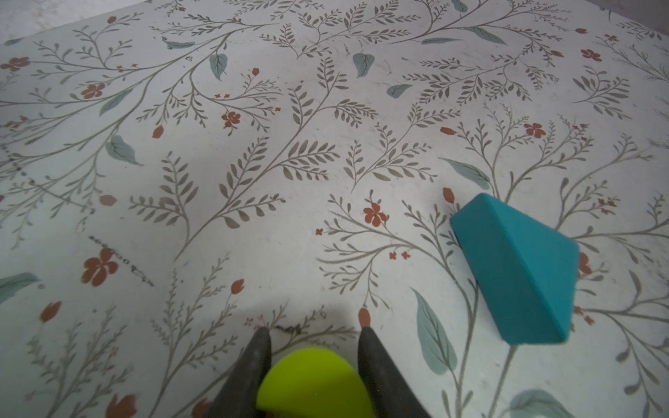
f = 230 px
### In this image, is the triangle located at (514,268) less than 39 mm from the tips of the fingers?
no

